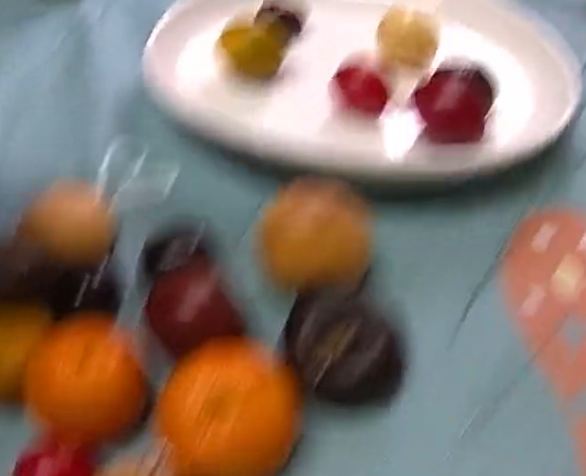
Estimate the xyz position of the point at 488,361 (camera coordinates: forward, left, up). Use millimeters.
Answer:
(204, -77, -44)

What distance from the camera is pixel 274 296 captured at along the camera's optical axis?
0.226 metres

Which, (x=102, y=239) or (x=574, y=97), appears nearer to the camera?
(x=102, y=239)

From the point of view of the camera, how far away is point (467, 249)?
0.241 metres

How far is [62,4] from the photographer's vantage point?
0.467 m

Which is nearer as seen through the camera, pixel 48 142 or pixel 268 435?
pixel 268 435

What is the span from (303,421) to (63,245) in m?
0.125

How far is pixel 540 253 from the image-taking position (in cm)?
23.9

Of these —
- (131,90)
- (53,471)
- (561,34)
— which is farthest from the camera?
(561,34)

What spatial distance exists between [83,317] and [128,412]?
0.055m

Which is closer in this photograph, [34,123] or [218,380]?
[218,380]

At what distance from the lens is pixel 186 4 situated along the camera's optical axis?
14.05 inches

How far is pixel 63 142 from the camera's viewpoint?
1.009ft

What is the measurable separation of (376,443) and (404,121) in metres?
0.180

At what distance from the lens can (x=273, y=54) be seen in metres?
0.308

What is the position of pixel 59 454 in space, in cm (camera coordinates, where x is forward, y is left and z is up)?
(15.9, 7.5, -6.9)

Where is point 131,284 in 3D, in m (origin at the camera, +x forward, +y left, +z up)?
(0.232, 0.069, -0.019)

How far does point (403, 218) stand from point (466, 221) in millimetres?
30

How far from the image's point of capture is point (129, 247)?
0.246 meters

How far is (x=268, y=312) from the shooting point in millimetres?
221

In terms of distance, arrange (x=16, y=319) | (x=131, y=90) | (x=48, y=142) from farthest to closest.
(x=131, y=90)
(x=48, y=142)
(x=16, y=319)

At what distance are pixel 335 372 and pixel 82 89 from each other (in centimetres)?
26.4

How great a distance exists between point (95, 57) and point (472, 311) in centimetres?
30.2
